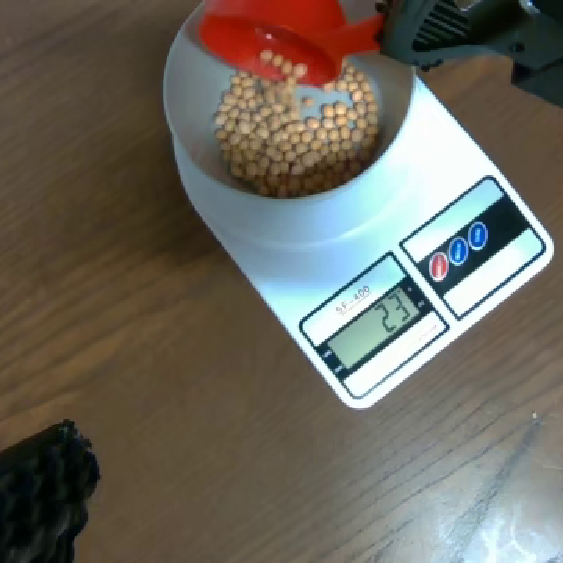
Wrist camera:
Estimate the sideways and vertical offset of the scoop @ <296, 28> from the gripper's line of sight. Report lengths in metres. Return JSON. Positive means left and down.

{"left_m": 0.014, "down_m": -0.074}

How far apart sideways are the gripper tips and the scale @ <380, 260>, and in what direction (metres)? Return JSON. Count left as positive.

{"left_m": -0.027}

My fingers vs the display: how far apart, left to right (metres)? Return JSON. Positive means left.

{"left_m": -0.026}

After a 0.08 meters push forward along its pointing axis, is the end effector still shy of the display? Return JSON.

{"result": true}

